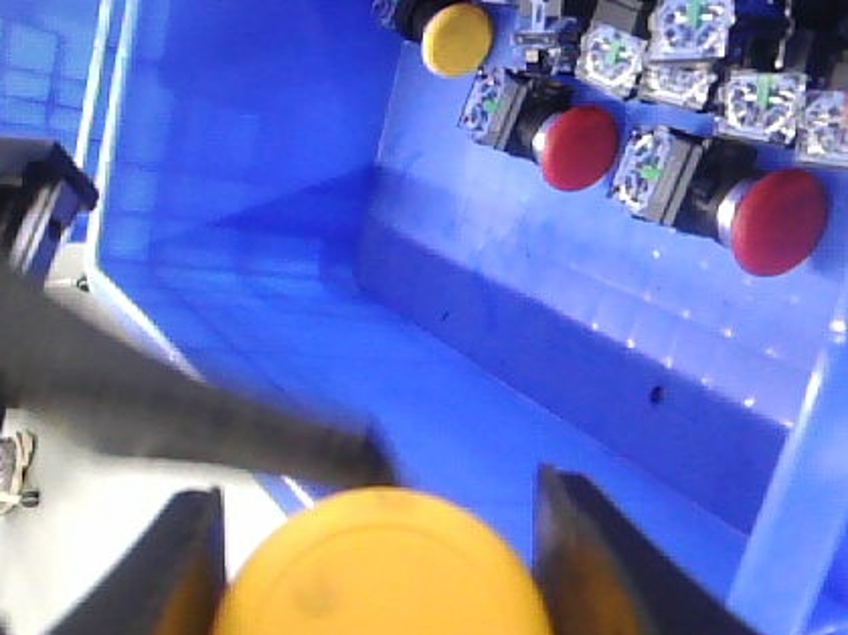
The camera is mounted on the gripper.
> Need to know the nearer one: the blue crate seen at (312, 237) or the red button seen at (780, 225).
the red button
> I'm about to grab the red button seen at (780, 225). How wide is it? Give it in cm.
approximately 3.5 cm
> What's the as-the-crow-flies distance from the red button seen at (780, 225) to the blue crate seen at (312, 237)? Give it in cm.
approximately 28.5 cm
